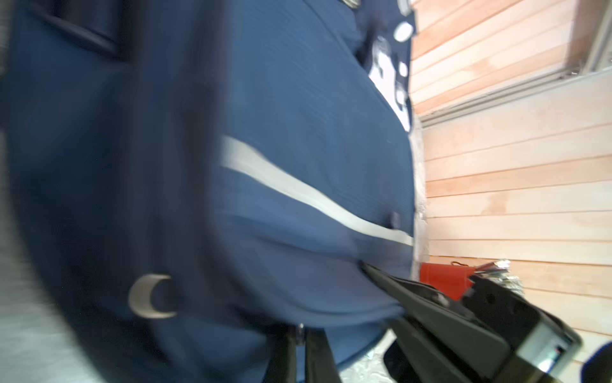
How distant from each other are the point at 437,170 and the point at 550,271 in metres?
0.370

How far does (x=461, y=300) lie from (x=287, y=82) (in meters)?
0.189

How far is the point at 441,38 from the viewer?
19.93 inches

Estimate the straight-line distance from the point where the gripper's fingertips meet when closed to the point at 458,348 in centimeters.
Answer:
9.2

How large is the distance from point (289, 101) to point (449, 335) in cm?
14.0

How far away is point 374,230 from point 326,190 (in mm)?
59

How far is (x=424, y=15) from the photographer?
1.513 ft

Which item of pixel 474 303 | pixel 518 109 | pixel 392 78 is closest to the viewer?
pixel 474 303

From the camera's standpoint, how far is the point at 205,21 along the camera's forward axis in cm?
6.9

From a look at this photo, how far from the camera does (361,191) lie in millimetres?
136

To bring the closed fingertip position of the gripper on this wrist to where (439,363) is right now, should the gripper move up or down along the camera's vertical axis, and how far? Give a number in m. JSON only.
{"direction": "down", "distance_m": 0.032}

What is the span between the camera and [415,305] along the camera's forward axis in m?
0.122

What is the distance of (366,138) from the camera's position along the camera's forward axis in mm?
143

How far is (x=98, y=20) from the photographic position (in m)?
0.068

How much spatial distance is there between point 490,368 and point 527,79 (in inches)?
32.63

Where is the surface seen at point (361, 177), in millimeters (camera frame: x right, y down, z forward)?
(40, -12, 137)

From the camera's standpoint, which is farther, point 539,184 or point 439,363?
point 539,184

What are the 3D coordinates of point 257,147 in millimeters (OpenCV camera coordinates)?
(-15, -16, 76)

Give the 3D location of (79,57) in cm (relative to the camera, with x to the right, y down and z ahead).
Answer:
(-7.2, -4.3, 7.0)

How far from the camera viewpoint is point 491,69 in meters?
0.582

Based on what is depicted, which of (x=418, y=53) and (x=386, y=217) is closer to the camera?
(x=386, y=217)

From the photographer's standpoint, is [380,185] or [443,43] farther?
[443,43]

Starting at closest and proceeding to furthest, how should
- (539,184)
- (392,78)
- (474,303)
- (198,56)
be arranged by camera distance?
(198,56) < (474,303) < (392,78) < (539,184)

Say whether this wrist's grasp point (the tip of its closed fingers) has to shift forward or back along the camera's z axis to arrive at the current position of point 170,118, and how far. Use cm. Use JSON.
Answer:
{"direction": "back", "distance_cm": 2.6}

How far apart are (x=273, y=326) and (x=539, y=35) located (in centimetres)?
79.8

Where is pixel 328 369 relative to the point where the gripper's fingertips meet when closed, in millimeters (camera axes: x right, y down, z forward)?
(9, -5, -32)

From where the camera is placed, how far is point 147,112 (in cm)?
6.8
